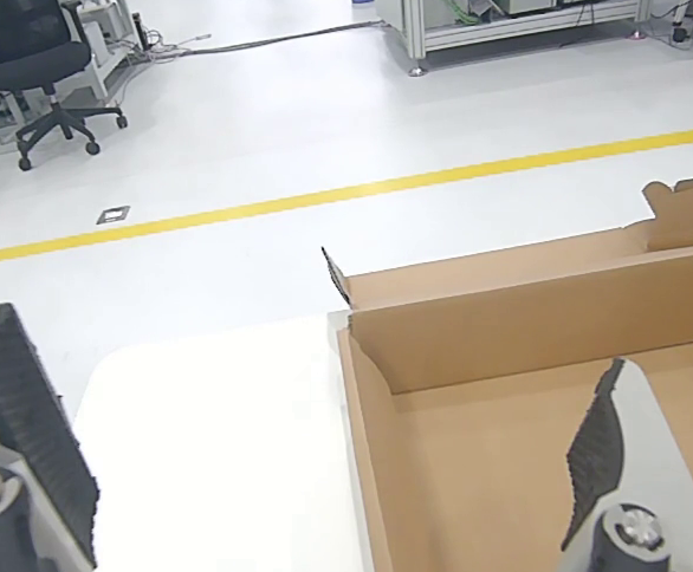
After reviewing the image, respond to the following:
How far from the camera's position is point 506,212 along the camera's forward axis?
6.319 feet

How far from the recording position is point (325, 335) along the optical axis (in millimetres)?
475

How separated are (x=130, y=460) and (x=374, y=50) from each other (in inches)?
134.79

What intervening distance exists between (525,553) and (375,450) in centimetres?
9.8

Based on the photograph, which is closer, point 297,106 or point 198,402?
point 198,402

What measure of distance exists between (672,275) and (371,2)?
454.8 centimetres

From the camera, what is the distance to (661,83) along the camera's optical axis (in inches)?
100.12

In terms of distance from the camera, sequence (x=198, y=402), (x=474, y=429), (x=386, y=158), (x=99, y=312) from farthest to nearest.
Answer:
(x=386, y=158), (x=99, y=312), (x=198, y=402), (x=474, y=429)

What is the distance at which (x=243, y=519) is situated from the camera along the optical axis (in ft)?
1.13

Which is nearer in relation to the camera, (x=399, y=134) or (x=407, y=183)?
(x=407, y=183)

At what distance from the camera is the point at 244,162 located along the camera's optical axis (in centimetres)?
252.6

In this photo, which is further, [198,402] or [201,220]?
[201,220]

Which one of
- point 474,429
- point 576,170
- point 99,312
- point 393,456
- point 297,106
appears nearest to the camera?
point 393,456

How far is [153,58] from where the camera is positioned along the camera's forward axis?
4113 mm

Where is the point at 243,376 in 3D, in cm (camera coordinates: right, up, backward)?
(-8.2, -7.2, -44.3)

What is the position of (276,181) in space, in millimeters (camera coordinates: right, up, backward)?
(-288, 426, -2341)

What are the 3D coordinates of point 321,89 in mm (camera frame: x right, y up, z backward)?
(-138, 1048, -3099)

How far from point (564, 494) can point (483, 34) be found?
3.02 meters

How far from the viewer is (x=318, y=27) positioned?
13.267 feet

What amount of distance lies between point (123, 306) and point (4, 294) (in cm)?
53.5

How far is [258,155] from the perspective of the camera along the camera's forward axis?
8.409 ft

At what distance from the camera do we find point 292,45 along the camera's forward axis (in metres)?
3.76

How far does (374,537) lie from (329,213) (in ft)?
6.12
